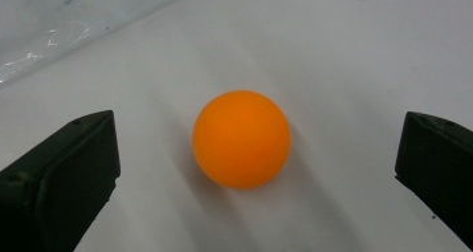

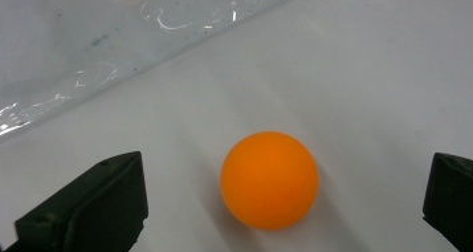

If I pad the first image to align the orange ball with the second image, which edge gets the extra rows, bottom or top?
Top

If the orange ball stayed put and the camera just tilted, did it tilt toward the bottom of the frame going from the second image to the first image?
Yes

